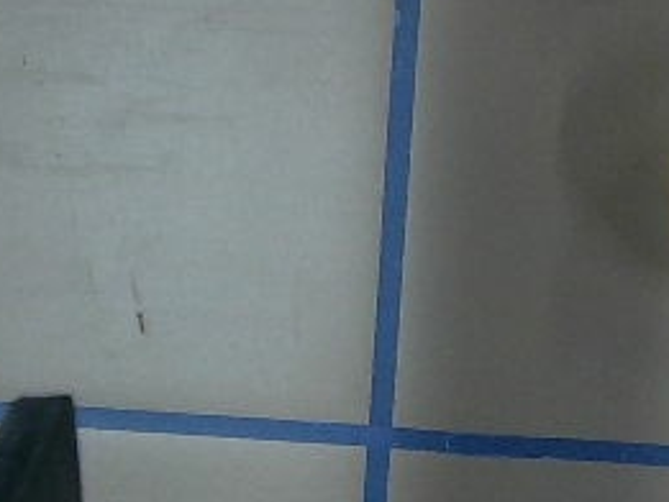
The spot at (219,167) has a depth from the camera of 0.482 m.
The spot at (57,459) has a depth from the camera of 0.136 m.
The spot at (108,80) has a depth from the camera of 0.473 m.
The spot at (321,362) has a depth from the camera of 0.506 m.
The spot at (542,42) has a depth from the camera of 0.457 m.
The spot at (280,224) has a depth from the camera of 0.488 m.
